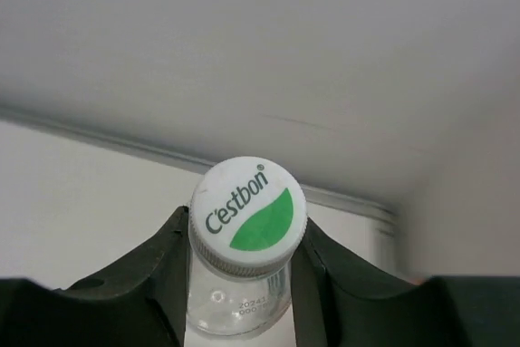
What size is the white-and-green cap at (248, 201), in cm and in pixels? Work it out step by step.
True span ~ 3.5 cm
Opposite edges: (248, 157), (248, 276)
Span in pixels = 276 - 157 = 119 px
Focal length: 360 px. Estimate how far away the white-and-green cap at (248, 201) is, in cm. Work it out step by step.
Distance from the camera = focal length * true span / span in pixels = 360 * 3.5 / 119 = 10.6 cm
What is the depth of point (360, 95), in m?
0.62
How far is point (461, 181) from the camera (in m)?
0.70
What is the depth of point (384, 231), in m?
0.74
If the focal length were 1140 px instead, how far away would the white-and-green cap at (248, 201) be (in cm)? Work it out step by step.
Distance from the camera = focal length * true span / span in pixels = 1140 * 3.5 / 119 = 33.5 cm
